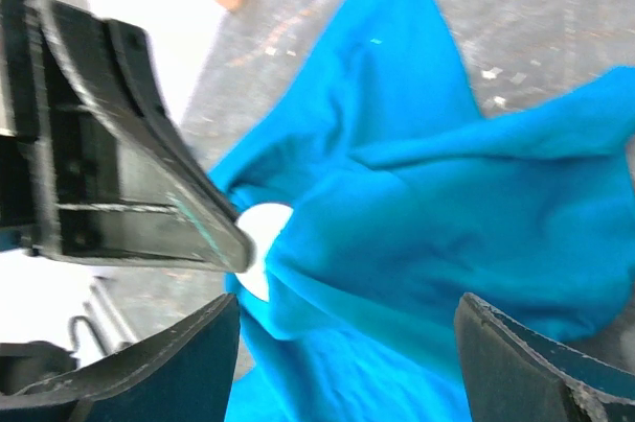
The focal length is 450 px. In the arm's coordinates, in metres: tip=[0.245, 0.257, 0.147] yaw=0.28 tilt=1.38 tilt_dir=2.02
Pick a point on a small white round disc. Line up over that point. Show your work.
Small white round disc: at (263, 220)
Going straight down, the gripper lands at: (515, 358)
Offset right in the image ~ -0.033 m
Offset up in the image ~ 0.038 m
Image right, in the arm's axes = (cos(yaw), sin(yaw)) = (cos(0.28), sin(0.28)) = (0.961, 0.276)
Image up, in the arm's axes = (-sin(yaw), cos(yaw)) = (-0.276, 0.961)
Move = offset right * image right + offset up * image up = -0.033 * (0.961, 0.276) + 0.038 * (-0.276, 0.961) = (-0.042, 0.027) m
Goal = tip + move = (0.245, 0.257) + (-0.042, 0.027) = (0.203, 0.284) m
Distance to move = sqrt((-0.042)**2 + 0.027**2) = 0.050 m
Lined up already (within 0.02 m)? 0.050 >= 0.02, so no
